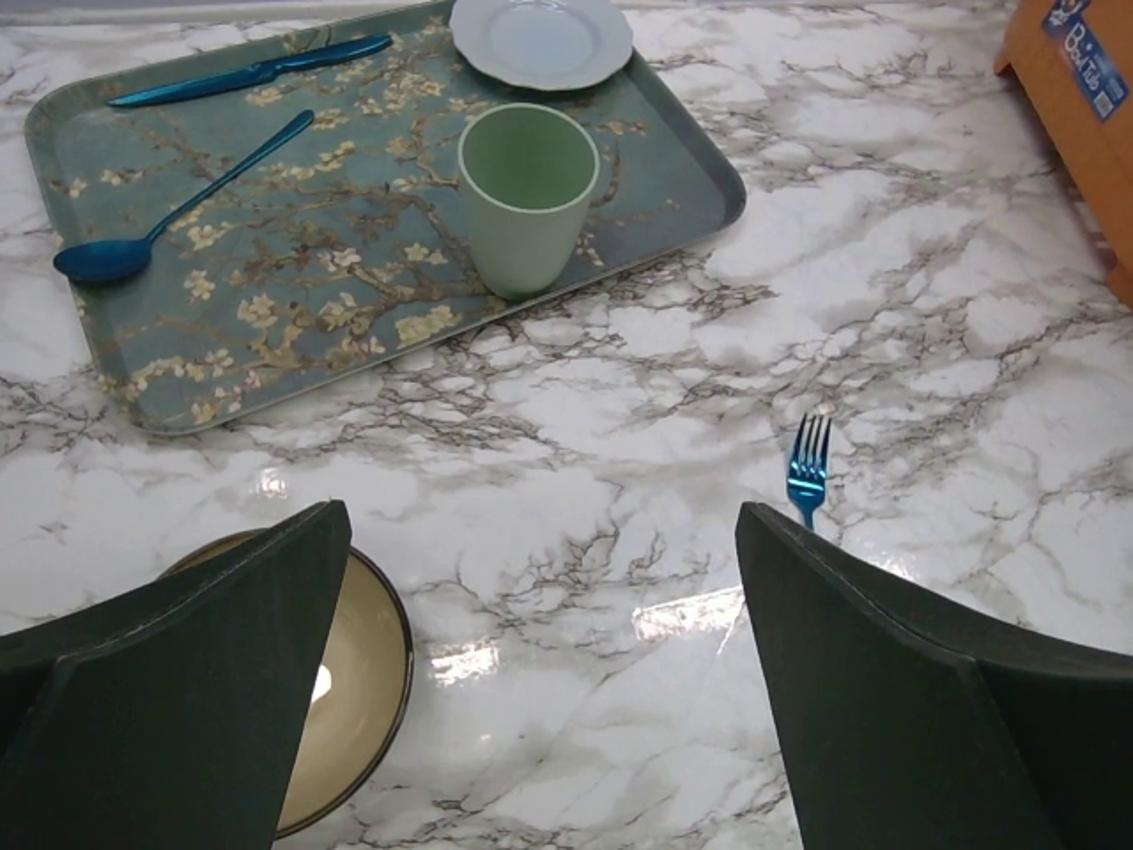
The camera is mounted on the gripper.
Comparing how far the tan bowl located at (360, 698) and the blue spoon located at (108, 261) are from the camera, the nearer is the tan bowl.
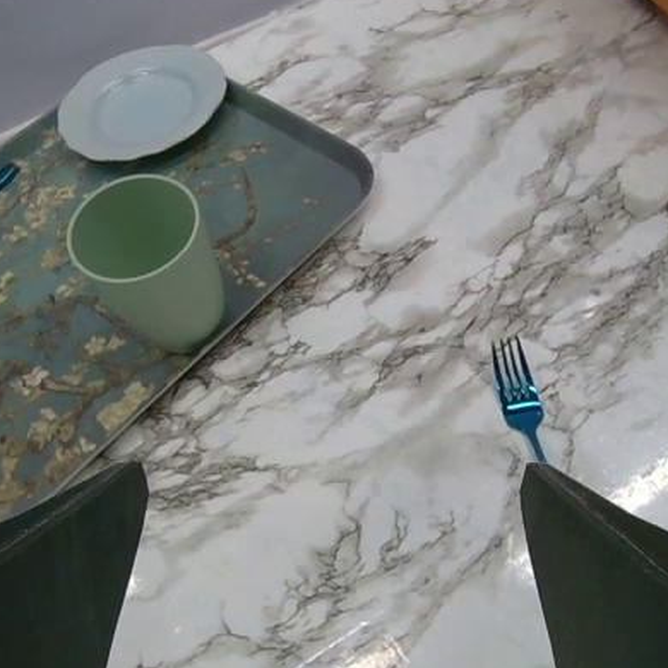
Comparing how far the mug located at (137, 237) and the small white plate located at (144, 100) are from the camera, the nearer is the mug.
